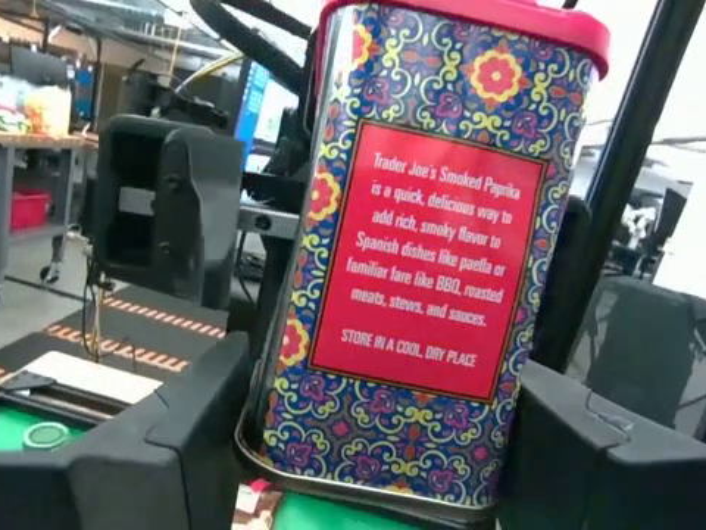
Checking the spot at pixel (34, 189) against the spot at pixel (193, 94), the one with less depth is the spot at pixel (193, 94).
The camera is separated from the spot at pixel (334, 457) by 7.3 centimeters.
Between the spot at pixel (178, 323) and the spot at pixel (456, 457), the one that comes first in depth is the spot at pixel (456, 457).
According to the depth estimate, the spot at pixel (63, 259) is 351.9 centimeters from the camera.
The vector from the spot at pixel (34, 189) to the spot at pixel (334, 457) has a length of 354.3 centimeters.
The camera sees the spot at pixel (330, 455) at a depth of 7.3 centimeters.
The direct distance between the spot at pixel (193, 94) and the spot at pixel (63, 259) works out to 307.5 centimeters.
